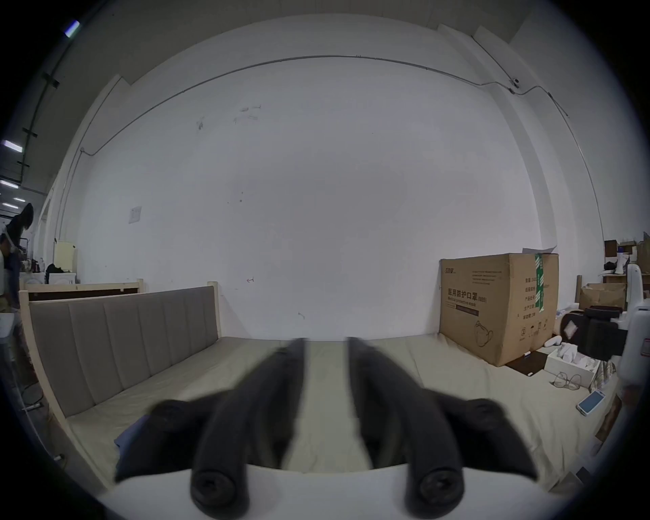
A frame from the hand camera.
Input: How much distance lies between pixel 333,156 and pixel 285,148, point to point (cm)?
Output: 35.0
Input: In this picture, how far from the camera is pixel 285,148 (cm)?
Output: 120.5
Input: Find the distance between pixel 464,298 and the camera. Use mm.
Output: 854
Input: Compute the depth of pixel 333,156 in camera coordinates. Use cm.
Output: 119.1
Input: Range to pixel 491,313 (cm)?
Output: 63.5
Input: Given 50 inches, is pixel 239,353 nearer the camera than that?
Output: Yes
